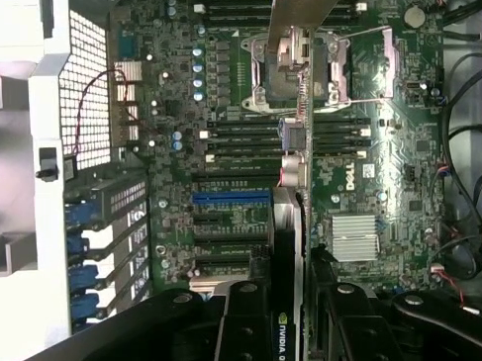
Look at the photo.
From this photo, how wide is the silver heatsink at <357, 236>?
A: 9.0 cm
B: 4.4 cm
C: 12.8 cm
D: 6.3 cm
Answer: B: 4.4 cm
